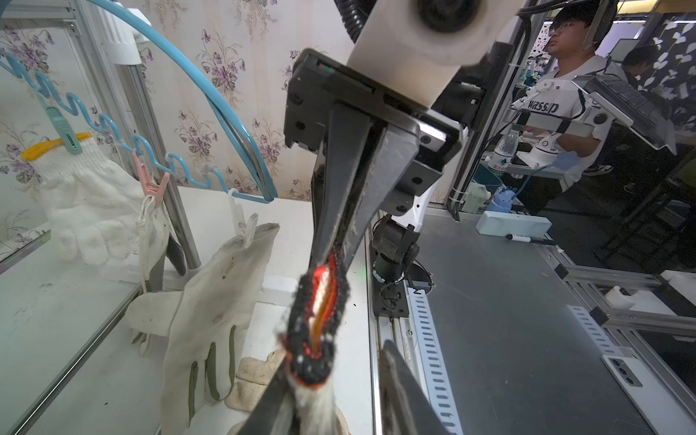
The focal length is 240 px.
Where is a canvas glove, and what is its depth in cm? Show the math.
Location: (204, 316)
Edge pixels: (133, 301), (245, 335)
Apparent span = √((245 - 133)² + (335 - 301)²) = 117 px
Real span ≈ 15.6 cm
Depth = focal length × real span / apparent span = 240 × 15.6 / 117 = 32.0 cm
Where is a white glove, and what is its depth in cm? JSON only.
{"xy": [92, 197], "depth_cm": 38.4}
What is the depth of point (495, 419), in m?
0.374
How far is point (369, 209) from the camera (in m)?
0.109
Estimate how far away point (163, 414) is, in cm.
27.9
